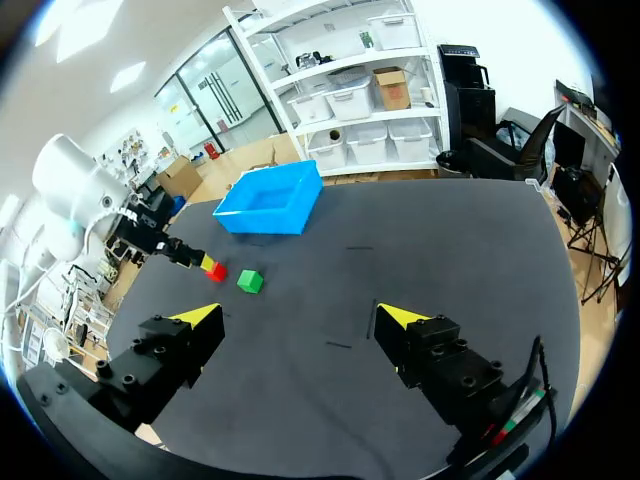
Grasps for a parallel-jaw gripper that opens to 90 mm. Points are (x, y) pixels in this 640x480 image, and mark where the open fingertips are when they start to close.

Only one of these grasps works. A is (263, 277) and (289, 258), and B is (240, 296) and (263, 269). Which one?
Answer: B

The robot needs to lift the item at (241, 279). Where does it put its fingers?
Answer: [[245, 301], [258, 266]]

